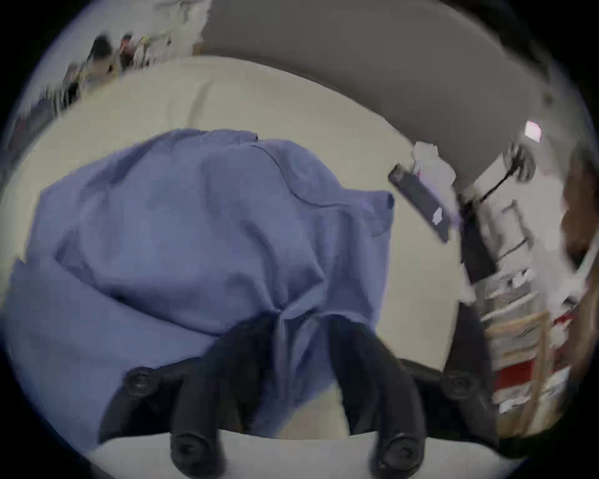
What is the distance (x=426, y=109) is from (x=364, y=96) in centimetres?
20.2

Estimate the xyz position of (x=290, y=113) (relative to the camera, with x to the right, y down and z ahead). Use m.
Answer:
(-0.016, -0.215, 0.251)

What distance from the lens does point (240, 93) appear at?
9.42 inches

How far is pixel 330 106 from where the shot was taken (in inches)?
12.31

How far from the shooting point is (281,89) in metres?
0.291

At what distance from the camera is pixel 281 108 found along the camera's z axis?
250 mm

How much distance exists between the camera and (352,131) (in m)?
0.286

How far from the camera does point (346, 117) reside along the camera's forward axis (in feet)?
1.007

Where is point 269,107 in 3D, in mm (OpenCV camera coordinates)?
(-52, -225, 244)

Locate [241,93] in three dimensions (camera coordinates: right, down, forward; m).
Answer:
(-0.106, -0.269, 0.240)

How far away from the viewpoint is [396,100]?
0.371 meters

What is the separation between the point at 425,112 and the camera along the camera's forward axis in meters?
0.341

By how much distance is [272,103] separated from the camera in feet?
0.825
